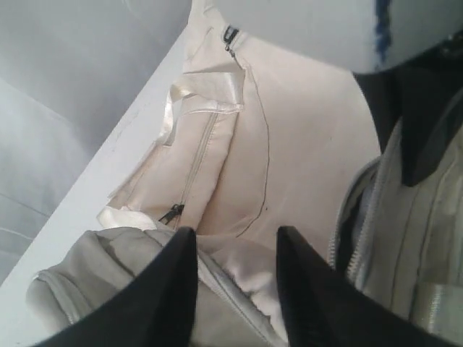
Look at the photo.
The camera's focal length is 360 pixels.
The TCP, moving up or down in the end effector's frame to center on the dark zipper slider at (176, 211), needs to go 13.8 cm down.
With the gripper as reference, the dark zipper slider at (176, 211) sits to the left.
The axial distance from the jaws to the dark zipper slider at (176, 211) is 27.5 cm.
